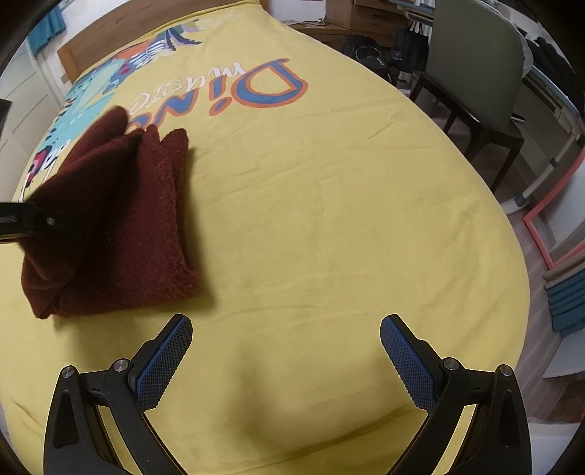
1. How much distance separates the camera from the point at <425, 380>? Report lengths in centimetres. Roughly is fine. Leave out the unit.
6
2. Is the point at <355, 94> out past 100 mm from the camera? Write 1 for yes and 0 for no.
1
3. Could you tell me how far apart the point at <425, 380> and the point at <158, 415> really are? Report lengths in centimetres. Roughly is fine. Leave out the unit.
21
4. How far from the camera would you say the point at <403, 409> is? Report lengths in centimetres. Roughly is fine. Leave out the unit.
13
